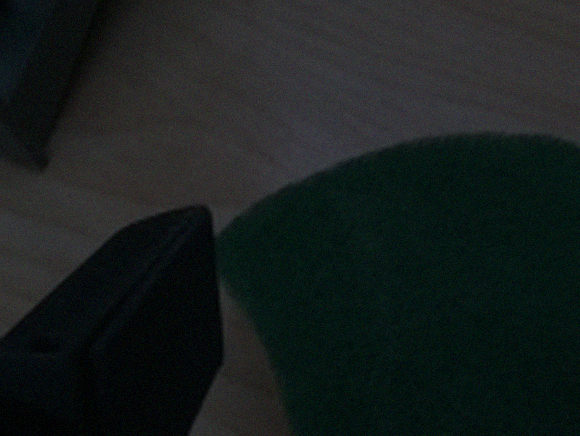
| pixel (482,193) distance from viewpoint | 14 centimetres |
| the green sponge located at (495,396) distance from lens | 12 centimetres |
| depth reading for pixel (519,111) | 18 centimetres |
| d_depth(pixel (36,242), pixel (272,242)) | 4 centimetres |
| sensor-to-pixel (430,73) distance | 19 centimetres |
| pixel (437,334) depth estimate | 13 centimetres |
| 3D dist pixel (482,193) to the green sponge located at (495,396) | 4 centimetres |
